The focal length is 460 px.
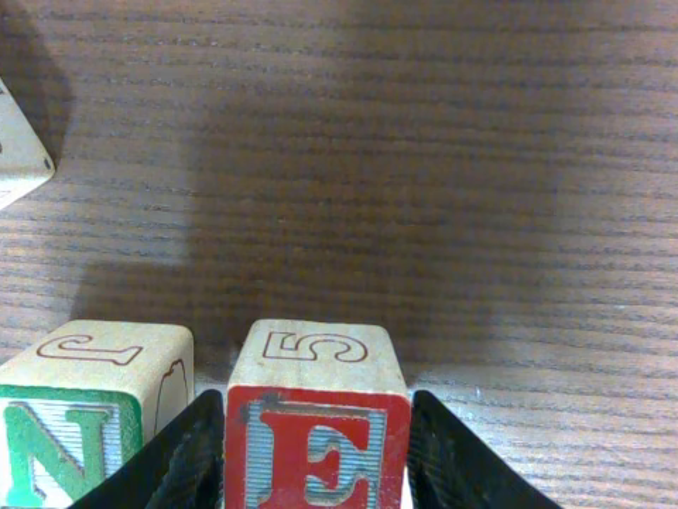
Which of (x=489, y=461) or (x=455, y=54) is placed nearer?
(x=489, y=461)

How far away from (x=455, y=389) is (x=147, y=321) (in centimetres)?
7.1

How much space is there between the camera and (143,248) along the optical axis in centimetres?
9.7

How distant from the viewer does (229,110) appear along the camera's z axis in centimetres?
9.2

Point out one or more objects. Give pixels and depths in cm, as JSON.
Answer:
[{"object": "worktop", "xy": [493, 212], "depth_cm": 9.7}]

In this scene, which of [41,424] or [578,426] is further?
[578,426]

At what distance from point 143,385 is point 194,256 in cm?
3.1

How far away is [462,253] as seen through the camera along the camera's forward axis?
0.099 metres

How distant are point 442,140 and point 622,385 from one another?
2.71 inches

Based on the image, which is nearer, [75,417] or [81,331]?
[75,417]

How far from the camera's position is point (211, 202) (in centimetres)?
9.5

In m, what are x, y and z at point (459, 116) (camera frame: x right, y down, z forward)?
(0.024, -0.028, 0.093)

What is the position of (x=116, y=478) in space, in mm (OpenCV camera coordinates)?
(-30, 31, 61)

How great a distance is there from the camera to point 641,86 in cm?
9.3

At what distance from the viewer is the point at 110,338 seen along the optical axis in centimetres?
9.0

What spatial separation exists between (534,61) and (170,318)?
9.3cm

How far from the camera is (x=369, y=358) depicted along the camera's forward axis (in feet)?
0.280

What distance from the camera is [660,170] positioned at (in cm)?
9.6
